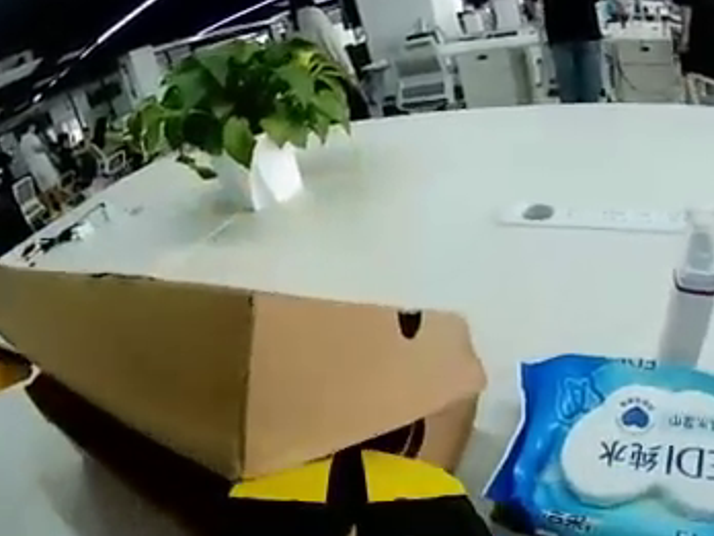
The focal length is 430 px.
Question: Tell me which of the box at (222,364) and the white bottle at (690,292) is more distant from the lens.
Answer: the white bottle

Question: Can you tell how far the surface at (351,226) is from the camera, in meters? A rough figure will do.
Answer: 0.57 meters

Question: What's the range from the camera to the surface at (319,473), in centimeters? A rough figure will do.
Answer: 9 centimeters

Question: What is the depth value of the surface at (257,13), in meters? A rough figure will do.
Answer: 5.16 meters

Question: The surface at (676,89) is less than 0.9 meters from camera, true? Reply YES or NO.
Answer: NO

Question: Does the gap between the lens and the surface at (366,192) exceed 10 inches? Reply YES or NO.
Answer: YES

